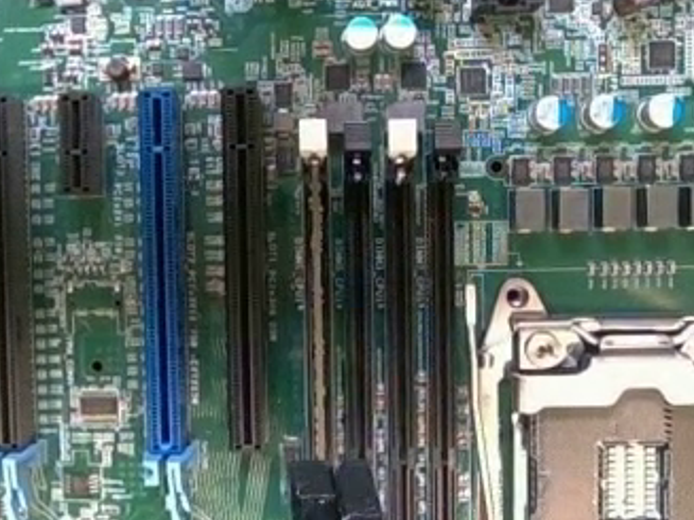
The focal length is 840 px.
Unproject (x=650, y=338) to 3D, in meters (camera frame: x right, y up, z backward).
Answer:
(0.073, -0.019, -0.212)

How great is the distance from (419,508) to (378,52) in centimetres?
11.5

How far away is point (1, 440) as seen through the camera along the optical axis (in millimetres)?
202

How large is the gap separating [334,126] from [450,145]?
0.031 m

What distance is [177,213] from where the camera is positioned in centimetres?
20.6

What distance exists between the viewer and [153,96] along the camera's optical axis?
200mm

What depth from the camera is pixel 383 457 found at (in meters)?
0.212

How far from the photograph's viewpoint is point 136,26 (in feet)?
0.684

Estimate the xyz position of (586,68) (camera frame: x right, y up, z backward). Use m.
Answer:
(0.059, 0.047, -0.212)

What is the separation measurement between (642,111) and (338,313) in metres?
0.089

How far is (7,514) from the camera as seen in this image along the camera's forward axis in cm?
19.7

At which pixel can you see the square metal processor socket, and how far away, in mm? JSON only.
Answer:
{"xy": [637, 453], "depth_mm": 214}

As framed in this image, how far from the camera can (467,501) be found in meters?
0.214

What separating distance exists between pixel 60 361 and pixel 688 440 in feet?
0.522

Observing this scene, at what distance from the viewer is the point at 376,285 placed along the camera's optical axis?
0.688ft
